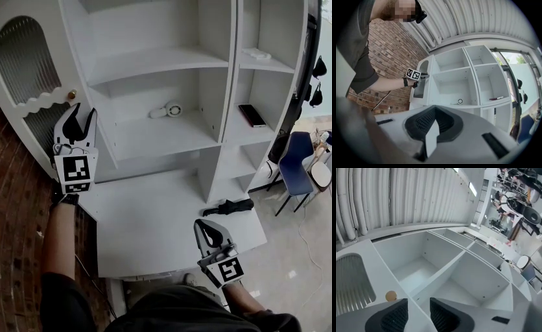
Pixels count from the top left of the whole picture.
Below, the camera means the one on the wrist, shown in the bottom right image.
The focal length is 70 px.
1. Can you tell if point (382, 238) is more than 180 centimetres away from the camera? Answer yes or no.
no
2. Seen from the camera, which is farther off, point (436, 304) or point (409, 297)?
point (409, 297)
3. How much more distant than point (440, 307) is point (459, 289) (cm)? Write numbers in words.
thirty-nine centimetres
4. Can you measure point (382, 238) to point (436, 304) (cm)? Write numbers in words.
one hundred twenty-six centimetres
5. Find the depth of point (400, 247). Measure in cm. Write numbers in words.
forty-one centimetres
